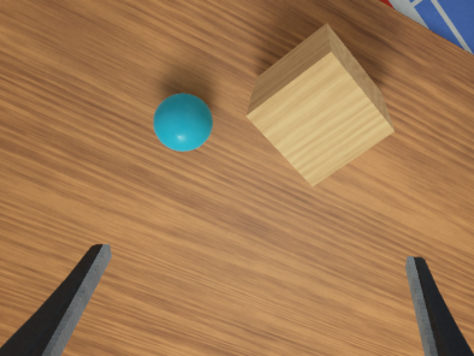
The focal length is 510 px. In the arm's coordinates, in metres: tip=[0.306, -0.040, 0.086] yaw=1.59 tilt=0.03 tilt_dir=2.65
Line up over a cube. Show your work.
Cube: pixel (319, 106)
Spot straight below the gripper: (277, 115)
Gap right in the picture ~ 0.017 m
Gap up in the picture ~ 0.005 m
Picture right, in the arm's axes = (cos(yaw), sin(yaw)) = (cos(1.59), sin(1.59)) = (-0.019, 1.000)
Picture up, in the arm's axes = (-sin(yaw), cos(yaw)) = (-1.000, -0.019)
Move = gap right * picture right + gap up * picture up = 0.017 * (-0.019, 1.000) + 0.005 * (-1.000, -0.019) = (-0.005, 0.017) m
Goal = tip + move = (0.306, -0.040) + (-0.005, 0.017) = (0.301, -0.023) m
Distance to move = sqrt((-0.005)**2 + 0.017**2) = 0.018 m
Lined up to begin with (within 0.02 m)? 0.018 < 0.02, so yes
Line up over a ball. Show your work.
Ball: pixel (183, 122)
Spot straight below the gripper: (277, 115)
Gap right in the picture ~ -0.042 m
Gap up in the picture ~ -0.014 m
Picture right, in the arm's axes = (cos(yaw), sin(yaw)) = (cos(1.59), sin(1.59)) = (-0.019, 1.000)
Picture up, in the arm's axes = (-sin(yaw), cos(yaw)) = (-1.000, -0.019)
Move = gap right * picture right + gap up * picture up = -0.042 * (-0.019, 1.000) + (-0.014) * (-1.000, -0.019) = (0.015, -0.042) m
Goal = tip + move = (0.306, -0.040) + (0.015, -0.042) = (0.321, -0.082) m
Distance to move = sqrt(0.015**2 + (-0.042)**2) = 0.045 m
Lined up to begin with (within 0.02 m)? 0.045 >= 0.02, so no
